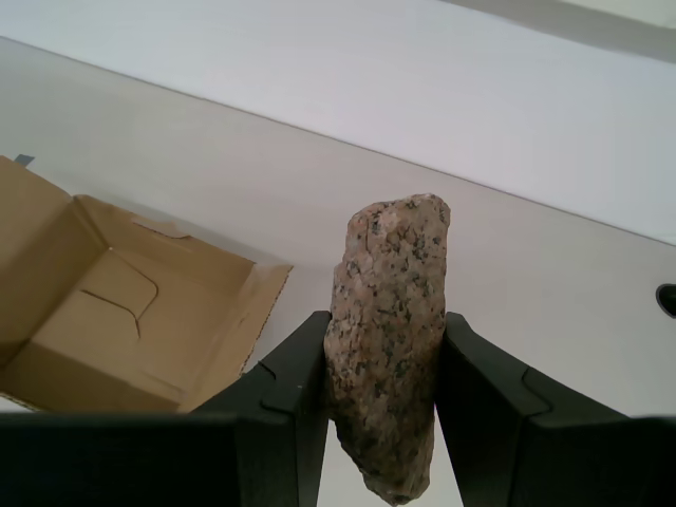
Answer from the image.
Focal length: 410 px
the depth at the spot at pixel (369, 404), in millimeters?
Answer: 80 mm
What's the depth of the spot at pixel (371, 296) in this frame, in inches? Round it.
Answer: 3 in
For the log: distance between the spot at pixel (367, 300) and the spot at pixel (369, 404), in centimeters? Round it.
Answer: 2 cm
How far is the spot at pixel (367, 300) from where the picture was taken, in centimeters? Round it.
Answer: 8 cm
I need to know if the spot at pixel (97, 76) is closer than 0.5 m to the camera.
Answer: No
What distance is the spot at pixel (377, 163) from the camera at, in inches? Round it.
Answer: 26 in
